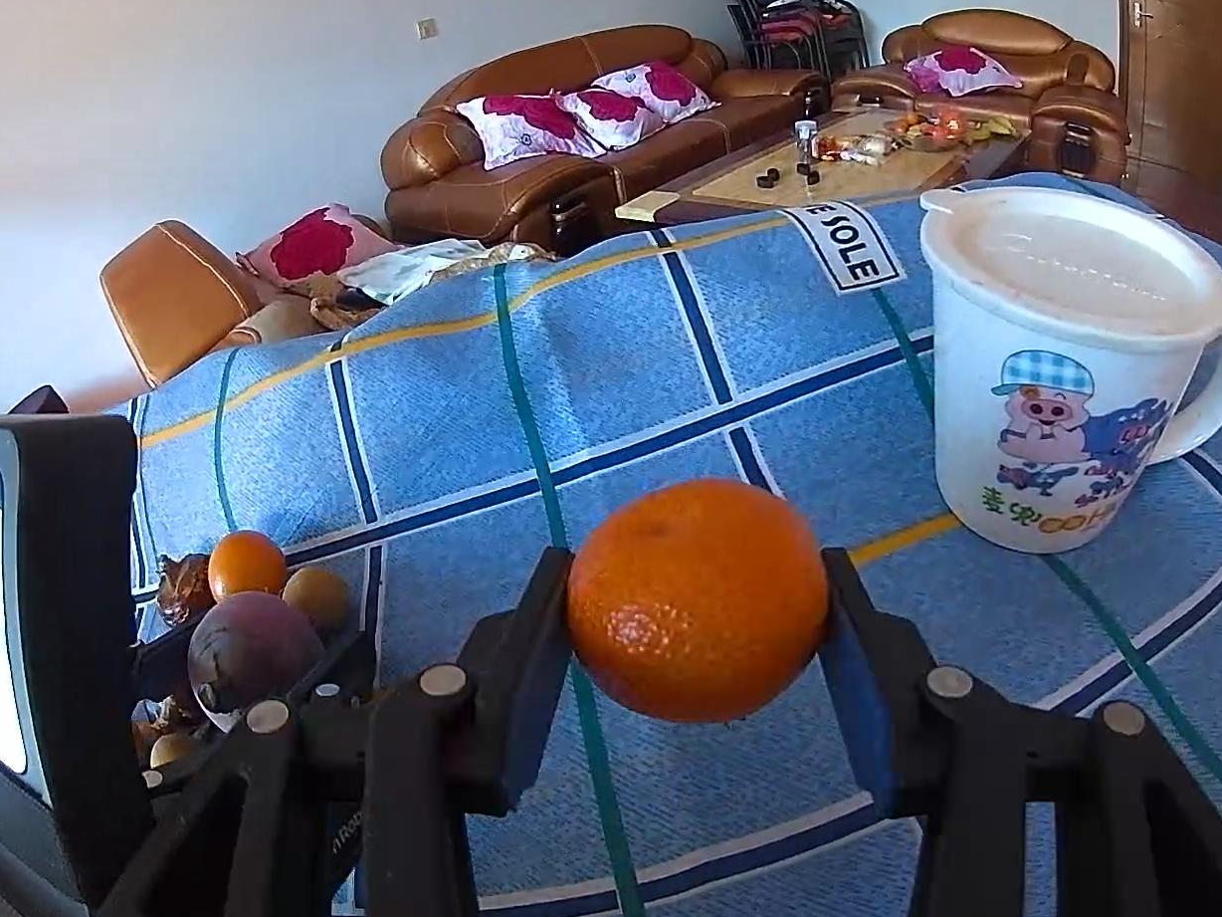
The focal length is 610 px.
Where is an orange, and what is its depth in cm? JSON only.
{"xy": [697, 602], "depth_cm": 8.9}
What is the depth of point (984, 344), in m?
0.147
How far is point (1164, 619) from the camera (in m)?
0.143
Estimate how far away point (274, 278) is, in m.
1.484
